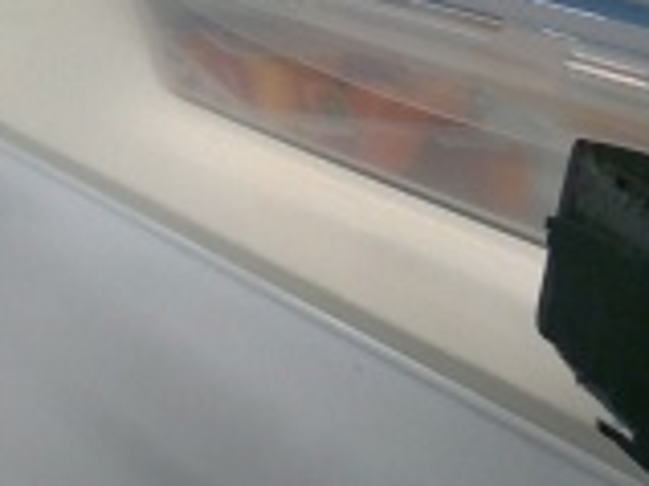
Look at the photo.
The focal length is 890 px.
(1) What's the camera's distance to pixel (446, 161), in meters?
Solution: That's 0.196 meters.
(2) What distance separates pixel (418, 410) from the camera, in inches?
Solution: Close to 7.8 inches.
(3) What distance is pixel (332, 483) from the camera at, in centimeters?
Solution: Around 18.9 centimeters.
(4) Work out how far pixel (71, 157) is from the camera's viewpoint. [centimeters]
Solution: It's roughly 23.5 centimeters from the lens.
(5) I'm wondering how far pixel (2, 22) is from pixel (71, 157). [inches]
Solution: Around 3.0 inches.
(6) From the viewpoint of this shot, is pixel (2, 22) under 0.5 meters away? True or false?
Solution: True.
